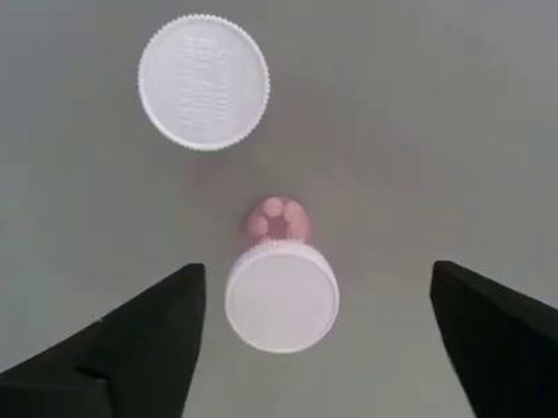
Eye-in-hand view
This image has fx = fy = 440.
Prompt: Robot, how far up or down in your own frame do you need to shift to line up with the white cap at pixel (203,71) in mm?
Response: I'd say 51 millimeters up.

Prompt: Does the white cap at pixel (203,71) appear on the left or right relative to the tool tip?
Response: The answer is left.

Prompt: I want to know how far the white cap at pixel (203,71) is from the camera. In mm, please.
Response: Roughly 86 millimeters.

